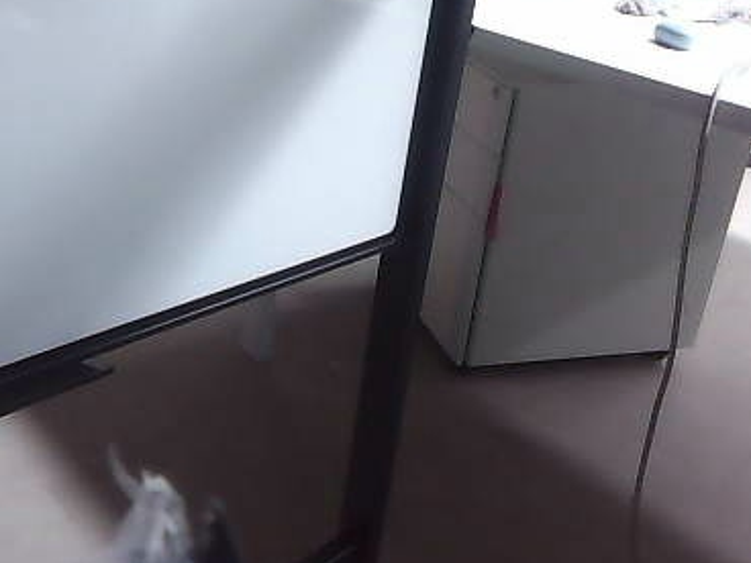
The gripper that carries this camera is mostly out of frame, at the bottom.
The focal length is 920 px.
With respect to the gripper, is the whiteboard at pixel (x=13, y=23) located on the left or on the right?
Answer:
left
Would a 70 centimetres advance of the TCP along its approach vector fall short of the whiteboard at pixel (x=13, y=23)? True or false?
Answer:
false
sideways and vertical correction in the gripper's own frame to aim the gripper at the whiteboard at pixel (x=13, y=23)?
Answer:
left by 12.7 centimetres and down by 8.4 centimetres
